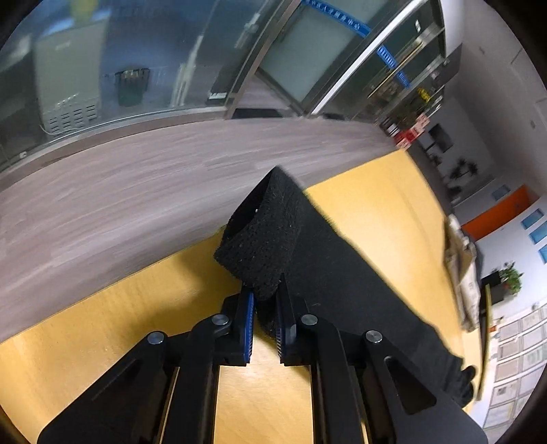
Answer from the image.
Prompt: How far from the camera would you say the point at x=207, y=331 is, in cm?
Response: Roughly 6.8 cm

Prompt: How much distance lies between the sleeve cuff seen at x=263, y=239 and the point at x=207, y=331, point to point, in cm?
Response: Roughly 6.2 cm

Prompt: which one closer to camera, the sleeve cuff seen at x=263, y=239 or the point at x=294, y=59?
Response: The sleeve cuff seen at x=263, y=239

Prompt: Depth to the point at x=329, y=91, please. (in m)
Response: Roughly 1.653 m

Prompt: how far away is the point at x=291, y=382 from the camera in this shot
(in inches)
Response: Roughly 4.7 in

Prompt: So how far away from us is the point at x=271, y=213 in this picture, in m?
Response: Roughly 0.130 m

